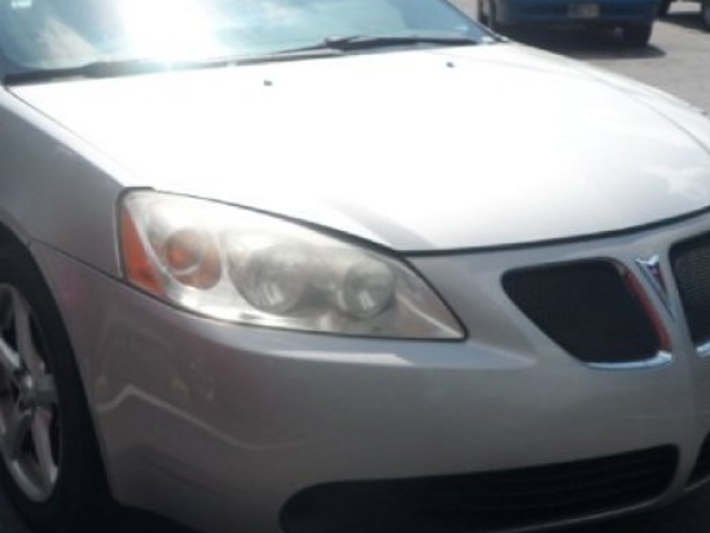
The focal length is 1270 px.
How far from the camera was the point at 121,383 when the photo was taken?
255cm

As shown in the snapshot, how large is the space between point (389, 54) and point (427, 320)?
4.71 feet

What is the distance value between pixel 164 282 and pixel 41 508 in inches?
31.5

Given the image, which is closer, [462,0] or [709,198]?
[709,198]

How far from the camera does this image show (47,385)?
9.45 ft

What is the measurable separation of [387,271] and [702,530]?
1.22 meters

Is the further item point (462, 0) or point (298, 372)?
point (462, 0)

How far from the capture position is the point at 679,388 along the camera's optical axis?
8.40ft

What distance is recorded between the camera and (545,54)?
4.12 meters

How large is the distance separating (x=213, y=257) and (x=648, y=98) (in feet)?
4.99

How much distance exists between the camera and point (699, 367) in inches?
102

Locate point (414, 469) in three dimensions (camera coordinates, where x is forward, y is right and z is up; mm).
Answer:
(2394, 108, -376)

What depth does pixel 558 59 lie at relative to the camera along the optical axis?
395 centimetres

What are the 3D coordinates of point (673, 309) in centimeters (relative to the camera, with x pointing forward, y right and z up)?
(259, 62, -8)

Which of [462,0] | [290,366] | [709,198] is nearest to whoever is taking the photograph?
[290,366]

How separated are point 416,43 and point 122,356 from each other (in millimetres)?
1694

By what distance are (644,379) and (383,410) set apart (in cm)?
53

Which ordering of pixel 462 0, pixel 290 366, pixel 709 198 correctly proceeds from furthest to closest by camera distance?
pixel 462 0 → pixel 709 198 → pixel 290 366

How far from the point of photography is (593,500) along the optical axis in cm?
260

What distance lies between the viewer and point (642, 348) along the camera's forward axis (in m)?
2.54

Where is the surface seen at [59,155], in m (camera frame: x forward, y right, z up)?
(2.79, -0.66, 0.25)

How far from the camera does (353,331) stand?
2400 millimetres

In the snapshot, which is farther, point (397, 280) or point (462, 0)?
point (462, 0)
